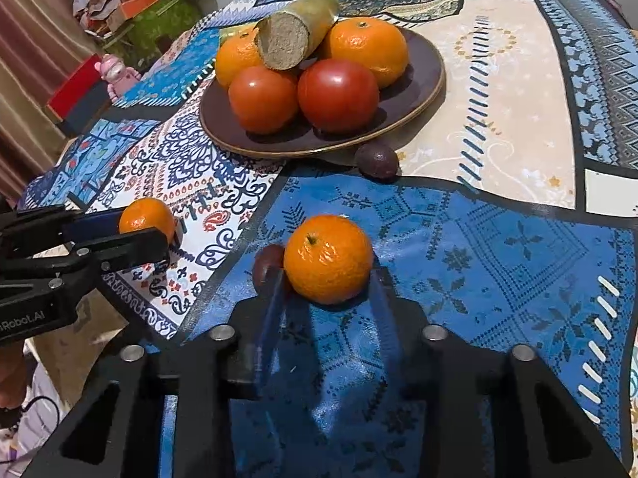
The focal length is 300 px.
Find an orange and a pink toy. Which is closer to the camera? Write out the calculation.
Orange: at (329, 255), depth ≈ 10.7 cm
Pink toy: at (120, 76), depth ≈ 78.4 cm
Comparison: 10.7 < 78.4
Closer to the camera: orange
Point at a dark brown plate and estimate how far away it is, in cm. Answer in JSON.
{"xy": [402, 101], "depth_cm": 18.3}
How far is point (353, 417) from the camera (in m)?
0.096
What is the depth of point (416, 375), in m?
0.064
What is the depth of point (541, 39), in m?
0.162
